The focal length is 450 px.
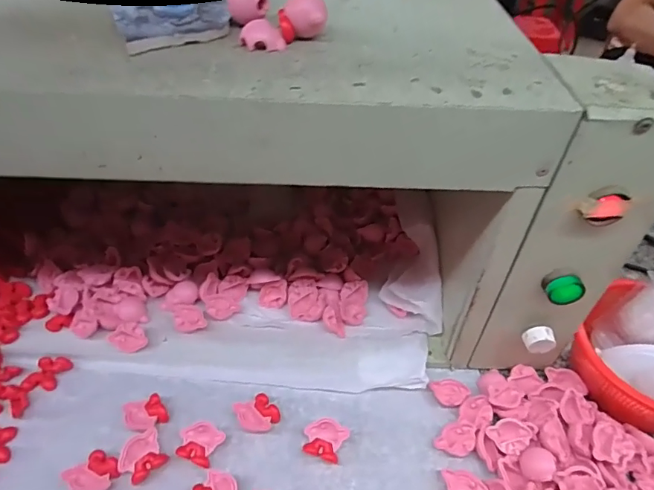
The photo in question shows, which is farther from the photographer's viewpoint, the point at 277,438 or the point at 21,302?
the point at 21,302

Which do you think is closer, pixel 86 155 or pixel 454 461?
pixel 86 155

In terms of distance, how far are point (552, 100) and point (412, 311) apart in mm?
257

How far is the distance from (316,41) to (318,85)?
67 millimetres

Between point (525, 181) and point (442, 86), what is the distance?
8.4cm

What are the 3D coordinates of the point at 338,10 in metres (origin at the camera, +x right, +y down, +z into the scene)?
(0.010, -0.193, 0.366)

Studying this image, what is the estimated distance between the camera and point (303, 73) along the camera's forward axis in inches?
10.94

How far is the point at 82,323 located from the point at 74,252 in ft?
0.302

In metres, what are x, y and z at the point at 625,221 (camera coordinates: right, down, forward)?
(0.209, -0.017, 0.315)

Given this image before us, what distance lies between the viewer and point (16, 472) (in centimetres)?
37.5

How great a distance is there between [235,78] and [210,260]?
10.63 inches

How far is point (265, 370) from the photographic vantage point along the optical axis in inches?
17.55

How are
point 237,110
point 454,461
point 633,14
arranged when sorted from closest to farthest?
point 237,110 → point 454,461 → point 633,14

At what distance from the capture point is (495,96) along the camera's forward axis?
0.266 m

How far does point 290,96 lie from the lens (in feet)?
0.855

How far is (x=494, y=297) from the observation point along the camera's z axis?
0.380 meters

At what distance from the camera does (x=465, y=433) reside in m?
0.397

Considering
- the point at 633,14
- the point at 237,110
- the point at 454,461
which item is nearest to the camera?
the point at 237,110

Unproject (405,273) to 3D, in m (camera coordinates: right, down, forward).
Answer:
(0.088, 0.032, 0.504)

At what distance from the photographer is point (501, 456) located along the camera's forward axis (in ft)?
1.257

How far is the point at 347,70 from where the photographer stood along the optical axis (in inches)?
11.09

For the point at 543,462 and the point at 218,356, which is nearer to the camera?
the point at 543,462

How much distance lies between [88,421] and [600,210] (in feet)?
1.503
